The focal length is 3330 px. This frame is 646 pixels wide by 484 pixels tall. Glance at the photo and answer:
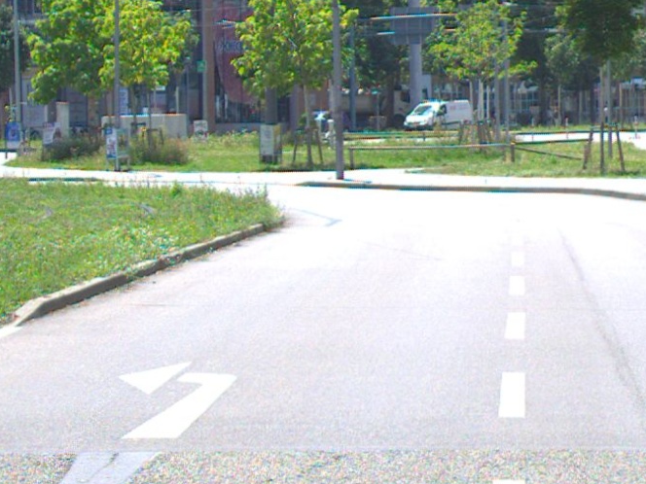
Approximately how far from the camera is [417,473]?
13340 millimetres

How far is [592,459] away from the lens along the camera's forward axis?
1398 cm

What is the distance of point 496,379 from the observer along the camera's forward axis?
18.9 metres

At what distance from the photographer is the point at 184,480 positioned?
13212 millimetres

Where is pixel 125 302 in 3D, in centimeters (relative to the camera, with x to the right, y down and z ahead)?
(-154, 47, 2615)

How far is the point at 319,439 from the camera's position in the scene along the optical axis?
48.8 feet

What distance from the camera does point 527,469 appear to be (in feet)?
44.5

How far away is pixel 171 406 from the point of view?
16700mm

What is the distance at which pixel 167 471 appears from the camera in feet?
44.3

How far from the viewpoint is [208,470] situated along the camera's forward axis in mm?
13587
